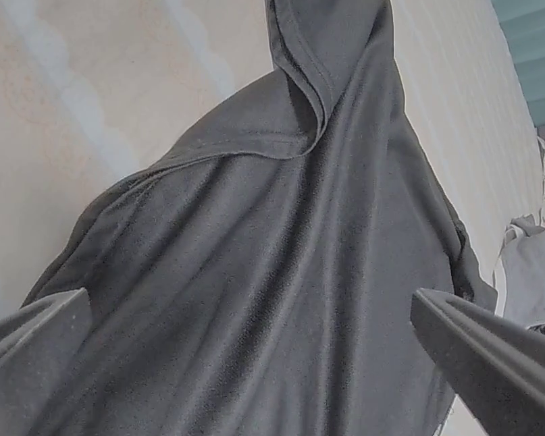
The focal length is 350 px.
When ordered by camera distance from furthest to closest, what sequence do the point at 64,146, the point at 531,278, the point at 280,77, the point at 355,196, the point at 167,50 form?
the point at 531,278 > the point at 355,196 > the point at 280,77 > the point at 167,50 > the point at 64,146

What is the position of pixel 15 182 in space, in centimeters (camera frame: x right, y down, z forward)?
(-9.9, -0.9, 11.6)

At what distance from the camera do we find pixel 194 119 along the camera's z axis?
0.171 m

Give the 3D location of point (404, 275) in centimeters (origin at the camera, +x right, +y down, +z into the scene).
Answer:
(11.5, 5.3, 30.8)

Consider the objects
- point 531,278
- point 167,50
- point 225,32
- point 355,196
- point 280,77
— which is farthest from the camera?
point 531,278

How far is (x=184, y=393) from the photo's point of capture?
0.165 meters

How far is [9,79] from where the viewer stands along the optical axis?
0.110m

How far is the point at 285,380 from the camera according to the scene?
213 mm

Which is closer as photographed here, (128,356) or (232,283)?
(128,356)

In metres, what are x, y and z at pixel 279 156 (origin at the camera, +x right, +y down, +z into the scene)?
(0.004, -0.035, 0.202)

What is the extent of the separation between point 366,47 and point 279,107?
0.098 meters

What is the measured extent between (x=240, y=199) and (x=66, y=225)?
3.44 inches

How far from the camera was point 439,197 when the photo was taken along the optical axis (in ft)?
1.147

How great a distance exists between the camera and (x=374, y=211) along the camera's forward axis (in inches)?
9.97

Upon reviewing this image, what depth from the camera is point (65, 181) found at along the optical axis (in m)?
0.130

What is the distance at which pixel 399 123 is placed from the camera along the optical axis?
0.290 metres

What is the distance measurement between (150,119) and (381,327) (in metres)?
0.236

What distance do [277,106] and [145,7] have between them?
9.5cm

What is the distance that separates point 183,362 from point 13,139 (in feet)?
0.406

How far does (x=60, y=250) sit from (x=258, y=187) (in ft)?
0.345

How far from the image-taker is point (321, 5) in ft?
0.729

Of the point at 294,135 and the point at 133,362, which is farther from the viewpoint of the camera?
the point at 294,135
